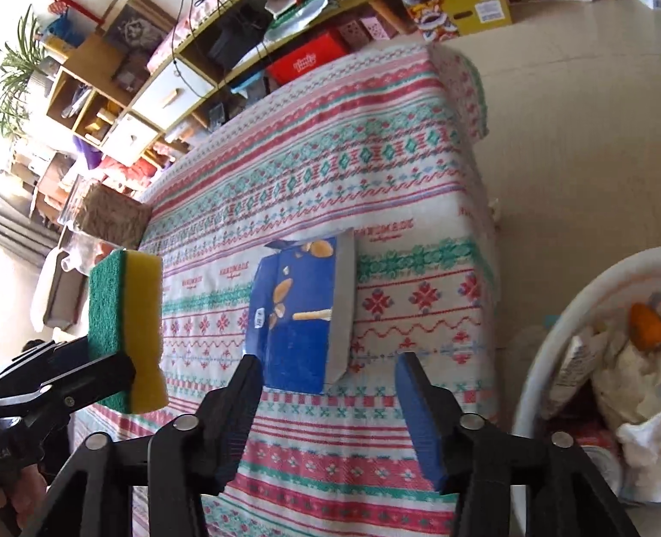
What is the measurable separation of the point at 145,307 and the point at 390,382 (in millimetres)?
140

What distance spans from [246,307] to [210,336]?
48 mm

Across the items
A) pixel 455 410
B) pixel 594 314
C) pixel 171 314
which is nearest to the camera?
pixel 455 410

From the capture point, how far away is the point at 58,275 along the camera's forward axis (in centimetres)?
167.9

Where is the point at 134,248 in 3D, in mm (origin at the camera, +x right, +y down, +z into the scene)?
(-305, -32, 429)

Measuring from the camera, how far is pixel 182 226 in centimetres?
36.4

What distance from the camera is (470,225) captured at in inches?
6.76

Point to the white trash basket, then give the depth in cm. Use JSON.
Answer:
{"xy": [543, 349], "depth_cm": 13.1}

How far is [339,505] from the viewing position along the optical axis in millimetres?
142

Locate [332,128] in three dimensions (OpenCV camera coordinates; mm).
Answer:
(2, -120, 257)

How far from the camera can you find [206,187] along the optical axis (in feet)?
1.180

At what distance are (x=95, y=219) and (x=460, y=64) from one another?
0.537m

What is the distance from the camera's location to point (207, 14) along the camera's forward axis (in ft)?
2.291

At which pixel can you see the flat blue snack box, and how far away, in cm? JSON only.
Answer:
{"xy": [301, 312], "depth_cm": 17.6}

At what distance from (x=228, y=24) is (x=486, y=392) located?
113.3cm

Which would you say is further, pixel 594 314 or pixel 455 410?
pixel 594 314

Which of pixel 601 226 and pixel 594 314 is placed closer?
pixel 594 314

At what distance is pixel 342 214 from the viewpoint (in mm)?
216

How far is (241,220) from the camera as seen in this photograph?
0.286 meters
